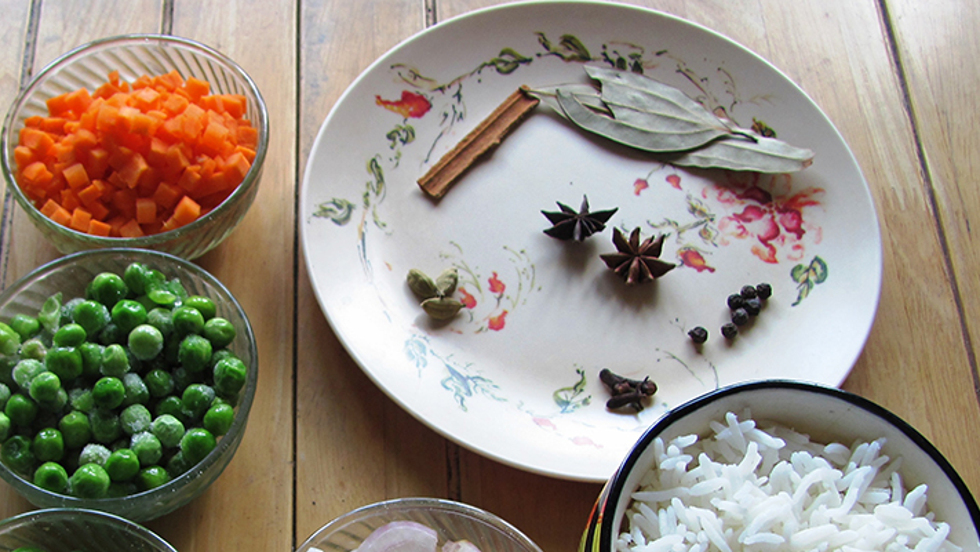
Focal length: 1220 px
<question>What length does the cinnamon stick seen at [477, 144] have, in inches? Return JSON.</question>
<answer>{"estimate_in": 2.1}</answer>
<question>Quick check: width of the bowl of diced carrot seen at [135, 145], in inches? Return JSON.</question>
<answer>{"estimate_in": 3.6}</answer>
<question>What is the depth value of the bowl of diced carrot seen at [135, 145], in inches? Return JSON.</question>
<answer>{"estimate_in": 16.2}</answer>
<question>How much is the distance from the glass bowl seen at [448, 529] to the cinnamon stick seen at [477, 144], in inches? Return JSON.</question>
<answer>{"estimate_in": 6.1}</answer>
